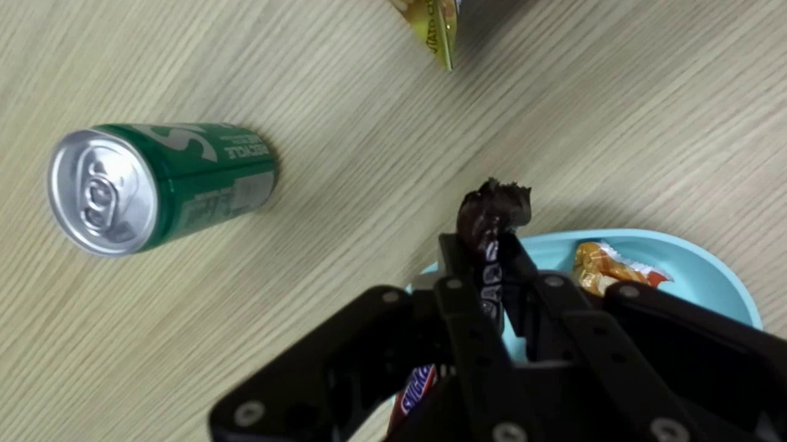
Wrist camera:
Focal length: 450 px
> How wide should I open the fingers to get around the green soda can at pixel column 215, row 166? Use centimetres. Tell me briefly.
The green soda can at pixel column 215, row 166 is approximately 5.3 centimetres in width.
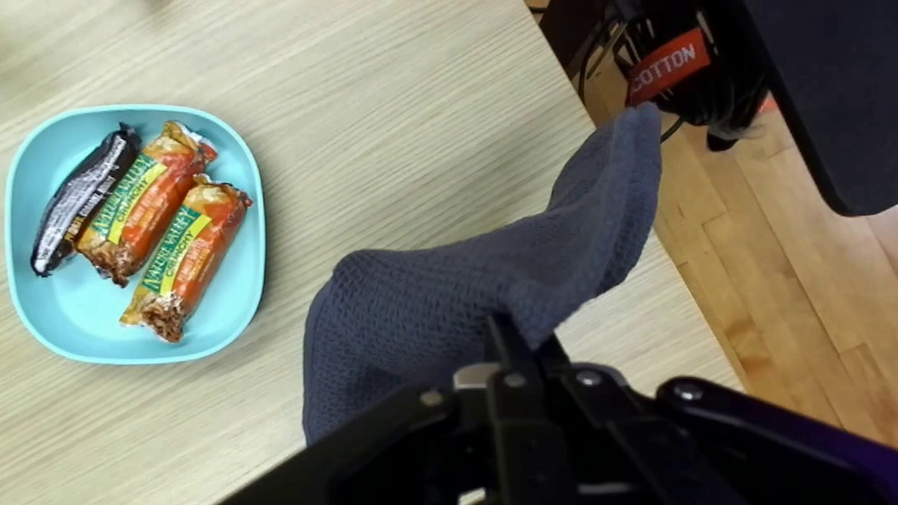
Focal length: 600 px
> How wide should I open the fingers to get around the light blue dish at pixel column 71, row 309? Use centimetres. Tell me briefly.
The light blue dish at pixel column 71, row 309 is approximately 18.4 centimetres in width.
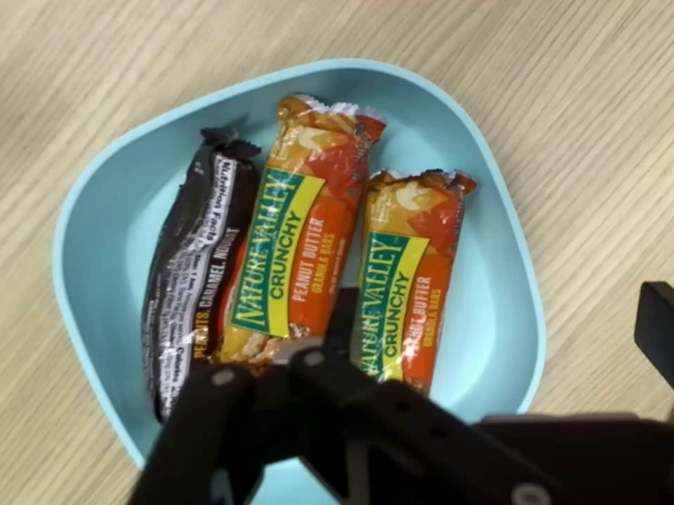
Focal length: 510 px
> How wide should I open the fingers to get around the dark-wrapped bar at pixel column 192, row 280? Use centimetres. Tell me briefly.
The dark-wrapped bar at pixel column 192, row 280 is approximately 3.0 centimetres in width.
